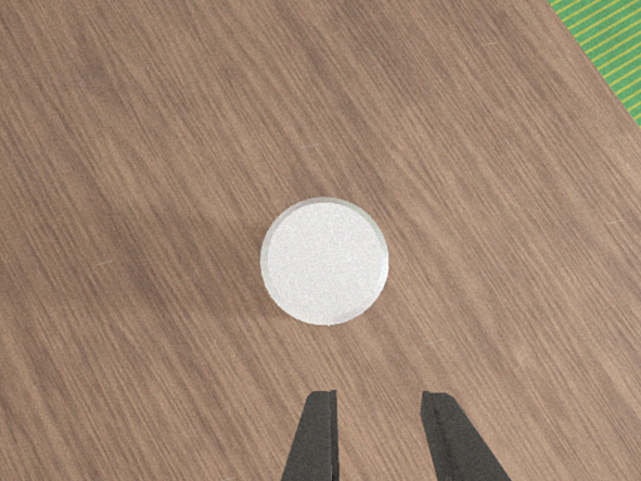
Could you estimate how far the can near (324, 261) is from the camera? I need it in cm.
22.6
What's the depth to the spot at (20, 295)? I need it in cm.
33.7
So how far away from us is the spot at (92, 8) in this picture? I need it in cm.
37.3
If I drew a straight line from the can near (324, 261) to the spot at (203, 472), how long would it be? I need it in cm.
20.2
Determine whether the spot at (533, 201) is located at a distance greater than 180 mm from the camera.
Yep
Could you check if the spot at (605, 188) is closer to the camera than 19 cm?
Nope
